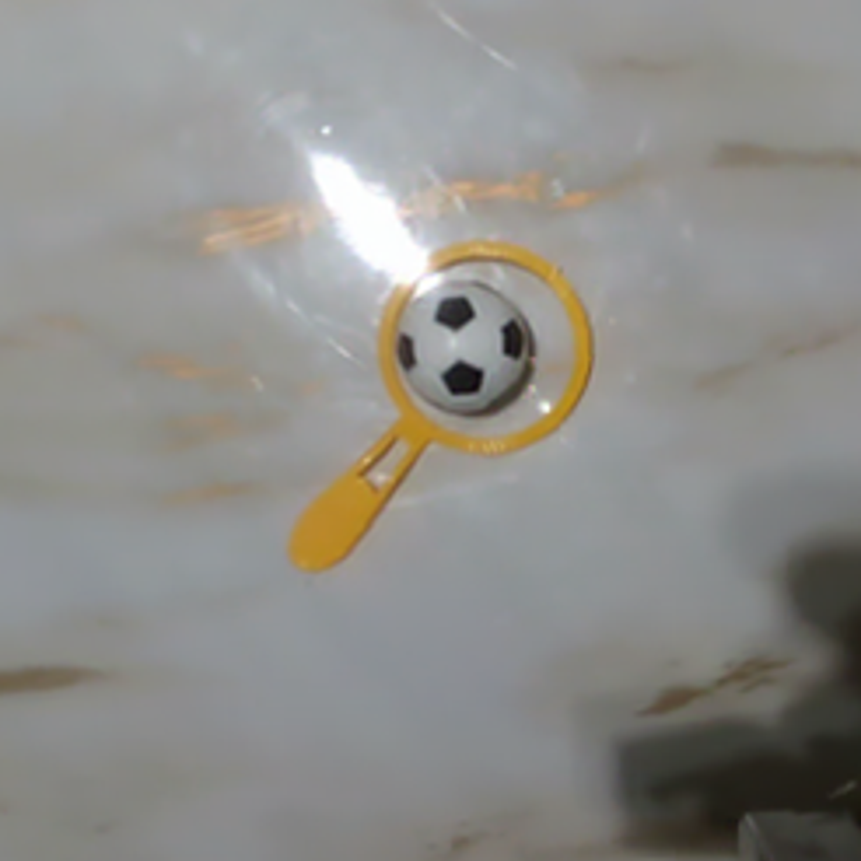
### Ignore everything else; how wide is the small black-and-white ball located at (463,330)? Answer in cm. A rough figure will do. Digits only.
4

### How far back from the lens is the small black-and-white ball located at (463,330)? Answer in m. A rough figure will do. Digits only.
0.41

